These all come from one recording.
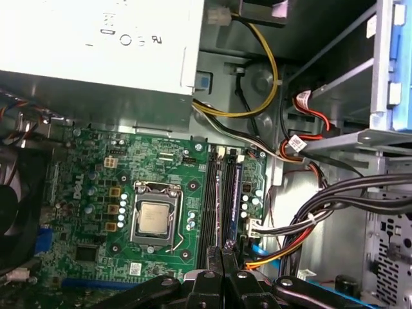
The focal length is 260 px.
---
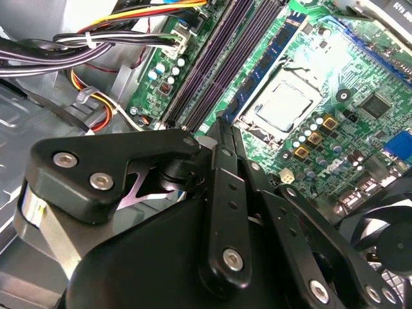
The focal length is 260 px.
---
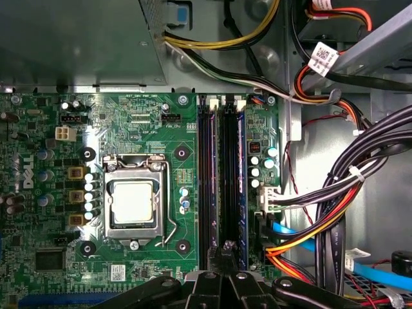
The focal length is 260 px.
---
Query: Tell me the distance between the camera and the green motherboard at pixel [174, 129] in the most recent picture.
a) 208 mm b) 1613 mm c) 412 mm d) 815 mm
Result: a)
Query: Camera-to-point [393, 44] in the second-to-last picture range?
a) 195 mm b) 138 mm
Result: b)
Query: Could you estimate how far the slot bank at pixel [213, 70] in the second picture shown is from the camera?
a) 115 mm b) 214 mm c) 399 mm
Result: b)
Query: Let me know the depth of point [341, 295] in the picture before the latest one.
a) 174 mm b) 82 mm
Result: b)
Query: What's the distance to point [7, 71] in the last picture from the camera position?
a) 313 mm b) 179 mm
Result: b)
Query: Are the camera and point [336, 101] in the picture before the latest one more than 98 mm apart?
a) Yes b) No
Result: a)
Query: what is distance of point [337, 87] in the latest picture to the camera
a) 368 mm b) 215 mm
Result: b)
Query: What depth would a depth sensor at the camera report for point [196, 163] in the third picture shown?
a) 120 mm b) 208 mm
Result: b)
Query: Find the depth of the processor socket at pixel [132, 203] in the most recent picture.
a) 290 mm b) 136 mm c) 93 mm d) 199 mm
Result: d)
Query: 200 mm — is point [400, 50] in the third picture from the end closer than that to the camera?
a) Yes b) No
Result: a)
